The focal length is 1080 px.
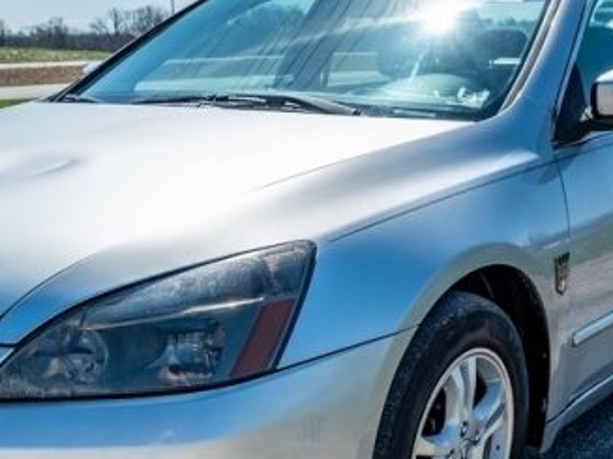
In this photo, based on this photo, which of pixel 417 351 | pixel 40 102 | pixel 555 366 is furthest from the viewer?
pixel 40 102

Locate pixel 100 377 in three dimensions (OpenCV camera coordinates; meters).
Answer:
(-0.38, 0.27, 1.98)

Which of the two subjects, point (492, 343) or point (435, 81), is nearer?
point (492, 343)

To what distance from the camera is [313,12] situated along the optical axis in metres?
3.49

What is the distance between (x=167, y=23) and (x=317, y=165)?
175 centimetres

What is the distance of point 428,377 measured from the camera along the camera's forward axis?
7.68 feet

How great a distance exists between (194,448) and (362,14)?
1.82 m

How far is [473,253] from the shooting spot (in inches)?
98.1

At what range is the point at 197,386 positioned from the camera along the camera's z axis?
198 centimetres

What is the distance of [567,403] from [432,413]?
2.15 feet

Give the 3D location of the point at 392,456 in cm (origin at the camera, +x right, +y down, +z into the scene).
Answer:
(18, 48, 227)

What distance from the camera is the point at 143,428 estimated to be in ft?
6.31

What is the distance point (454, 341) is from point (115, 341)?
2.65ft

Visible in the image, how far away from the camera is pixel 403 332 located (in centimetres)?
225

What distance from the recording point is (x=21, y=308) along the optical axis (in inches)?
79.6

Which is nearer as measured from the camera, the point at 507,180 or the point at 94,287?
the point at 94,287

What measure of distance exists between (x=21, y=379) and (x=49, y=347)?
0.26ft

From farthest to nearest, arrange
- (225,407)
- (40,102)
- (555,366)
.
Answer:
(40,102)
(555,366)
(225,407)

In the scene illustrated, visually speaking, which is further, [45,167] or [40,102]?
[40,102]

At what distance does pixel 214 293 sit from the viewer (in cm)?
205

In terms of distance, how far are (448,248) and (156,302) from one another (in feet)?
2.40

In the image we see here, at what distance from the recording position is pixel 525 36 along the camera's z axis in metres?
3.12

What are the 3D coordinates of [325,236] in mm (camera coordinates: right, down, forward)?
(38, 16, 2221)
